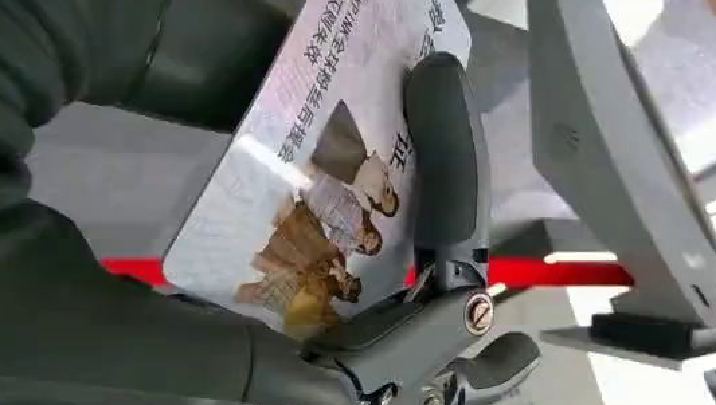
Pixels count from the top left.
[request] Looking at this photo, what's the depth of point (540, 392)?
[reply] 3.08 metres.
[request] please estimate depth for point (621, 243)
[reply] 1.09 metres.
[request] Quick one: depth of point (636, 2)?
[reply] 1.62 metres.
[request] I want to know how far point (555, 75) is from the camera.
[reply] 1.27 metres.
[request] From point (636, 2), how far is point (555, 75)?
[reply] 0.60 metres.
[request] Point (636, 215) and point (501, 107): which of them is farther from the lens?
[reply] Point (501, 107).
